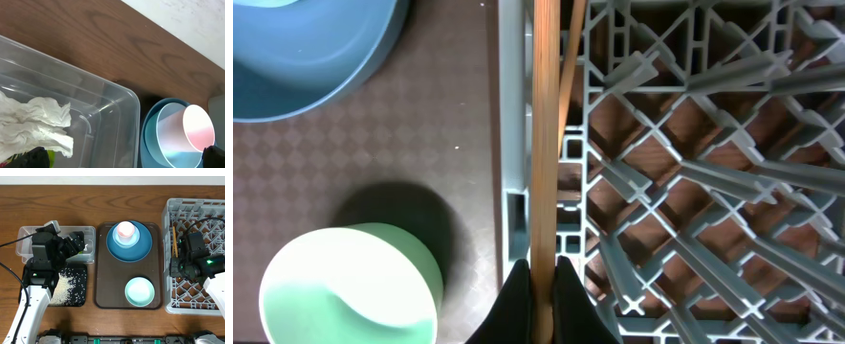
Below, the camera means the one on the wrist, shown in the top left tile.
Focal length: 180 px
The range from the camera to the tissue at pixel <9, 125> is 204mm.
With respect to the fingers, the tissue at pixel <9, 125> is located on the left.
